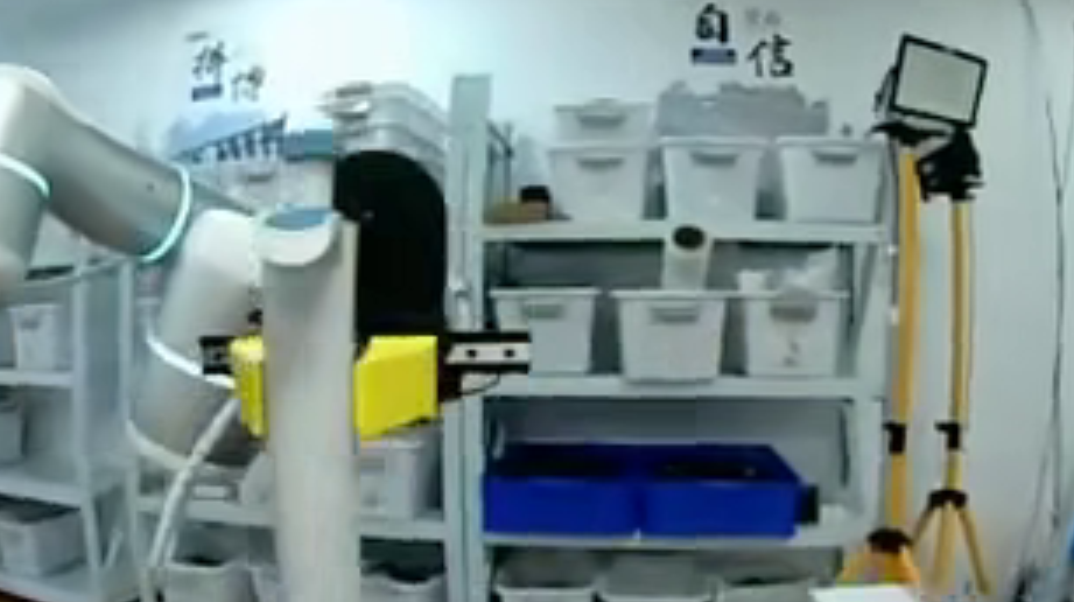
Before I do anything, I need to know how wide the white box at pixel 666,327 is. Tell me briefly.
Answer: About 0.26 metres, judging by the image.
